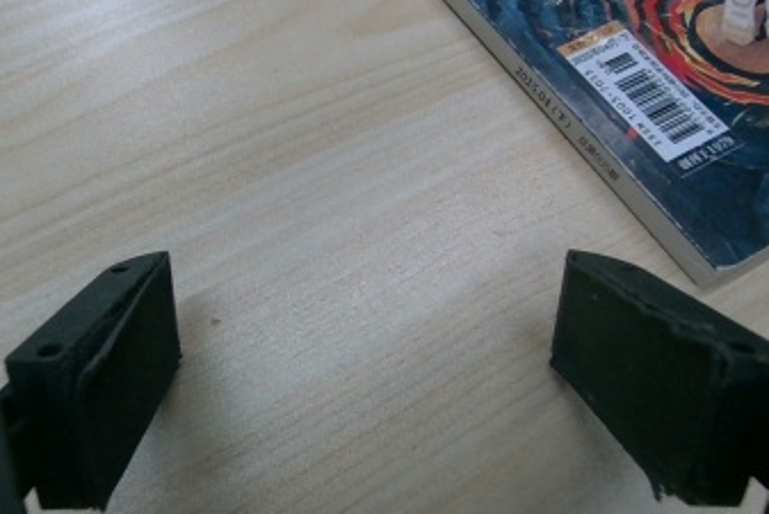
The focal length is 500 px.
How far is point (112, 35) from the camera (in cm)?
13.8
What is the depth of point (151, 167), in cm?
12.0
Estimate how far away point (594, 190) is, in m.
0.12
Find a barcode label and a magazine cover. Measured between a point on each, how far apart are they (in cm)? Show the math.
Barcode label: pixel (626, 74), depth: about 12.5 cm
Magazine cover: pixel (660, 55), depth: about 12.8 cm
Difference in the image plane: about 1.2 cm
Depth difference = 12.8 - 12.5 = 0.3 cm
Total distance = sqrt(difference in the image plane^2 + depth difference^2) = sqrt(1.2^2 + 0.3^2) = 1.2 cm
